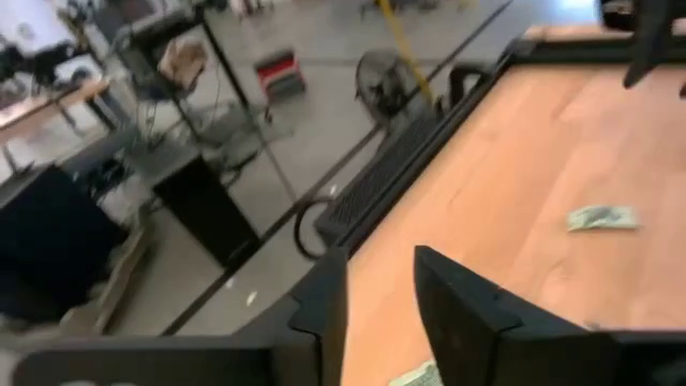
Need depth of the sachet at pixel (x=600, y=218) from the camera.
34.6 cm.
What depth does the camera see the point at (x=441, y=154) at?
50.0 cm.
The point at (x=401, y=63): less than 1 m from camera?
No.
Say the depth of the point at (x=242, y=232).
172.9 cm.
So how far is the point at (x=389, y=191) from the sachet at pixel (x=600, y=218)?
22.8 cm.
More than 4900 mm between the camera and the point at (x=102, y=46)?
No.
